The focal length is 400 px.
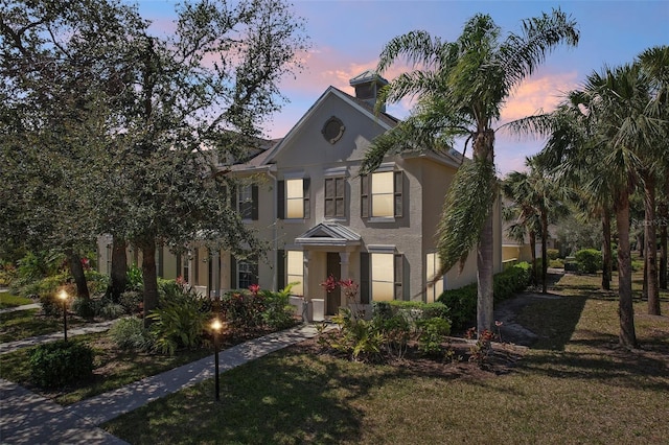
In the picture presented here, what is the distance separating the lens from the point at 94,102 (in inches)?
388

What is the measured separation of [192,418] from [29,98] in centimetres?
1021

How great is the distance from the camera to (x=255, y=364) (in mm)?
10938

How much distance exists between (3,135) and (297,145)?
971 cm

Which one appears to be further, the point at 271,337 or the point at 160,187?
the point at 271,337

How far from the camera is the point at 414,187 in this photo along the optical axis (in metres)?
14.5

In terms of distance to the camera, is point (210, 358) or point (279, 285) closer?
point (210, 358)

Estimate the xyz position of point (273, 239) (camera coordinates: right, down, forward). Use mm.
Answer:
(-2682, 756, 17562)

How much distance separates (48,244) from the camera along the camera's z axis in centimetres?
1032

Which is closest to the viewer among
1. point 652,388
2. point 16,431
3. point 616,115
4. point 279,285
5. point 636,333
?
point 16,431

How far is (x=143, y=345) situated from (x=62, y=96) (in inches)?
298

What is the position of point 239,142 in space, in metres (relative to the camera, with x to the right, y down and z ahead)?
(-3.23, -2.73, 13.68)

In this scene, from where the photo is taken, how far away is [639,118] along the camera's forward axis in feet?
33.4

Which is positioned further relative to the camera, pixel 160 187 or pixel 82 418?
pixel 160 187

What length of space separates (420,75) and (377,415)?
30.9 ft

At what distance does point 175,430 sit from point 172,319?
5562mm

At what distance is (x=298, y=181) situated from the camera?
17.0 metres

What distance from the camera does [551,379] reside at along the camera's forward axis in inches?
373

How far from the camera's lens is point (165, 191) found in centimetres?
1080

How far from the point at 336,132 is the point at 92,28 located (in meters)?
8.77

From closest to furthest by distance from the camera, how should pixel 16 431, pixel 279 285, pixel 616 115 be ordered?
pixel 16 431 < pixel 616 115 < pixel 279 285

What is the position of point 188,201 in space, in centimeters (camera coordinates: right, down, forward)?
(-392, -58, 1076)

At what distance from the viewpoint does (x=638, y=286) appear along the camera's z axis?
2588 centimetres
